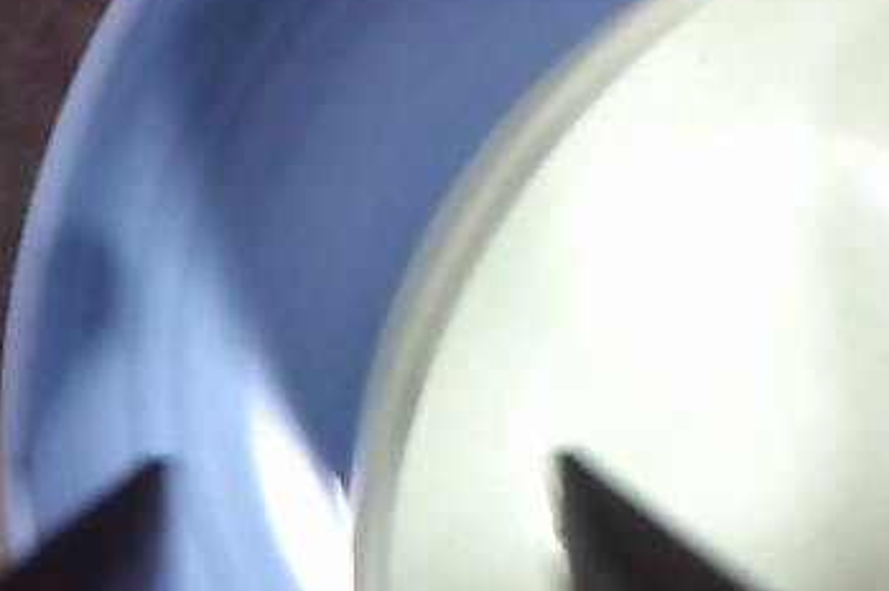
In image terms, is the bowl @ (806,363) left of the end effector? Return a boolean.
False
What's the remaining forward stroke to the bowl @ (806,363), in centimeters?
4.4
